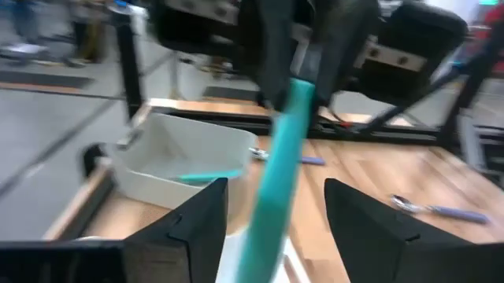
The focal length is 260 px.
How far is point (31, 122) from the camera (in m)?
2.112
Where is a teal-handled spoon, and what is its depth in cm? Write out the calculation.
Location: (276, 168)
Edges: (261, 179), (295, 188)
Apparent span = √((295 − 261)² + (188 − 179)²) = 35 px
Physical span ≈ 1.5 cm
Depth = focal length × physical span ÷ apparent span = 260 × 1.5 ÷ 35 = 11.1 cm
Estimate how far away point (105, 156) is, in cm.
41.7
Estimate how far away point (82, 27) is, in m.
3.356
